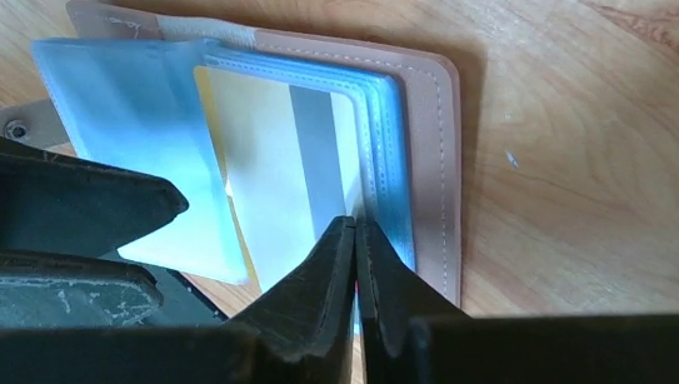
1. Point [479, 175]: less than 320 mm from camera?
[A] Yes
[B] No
A
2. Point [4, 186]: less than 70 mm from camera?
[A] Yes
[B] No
B
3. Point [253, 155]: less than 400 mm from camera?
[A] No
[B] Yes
B
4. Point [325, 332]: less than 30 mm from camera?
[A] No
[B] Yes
A
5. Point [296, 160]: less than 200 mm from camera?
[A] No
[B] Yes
B
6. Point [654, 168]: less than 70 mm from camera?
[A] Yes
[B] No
B
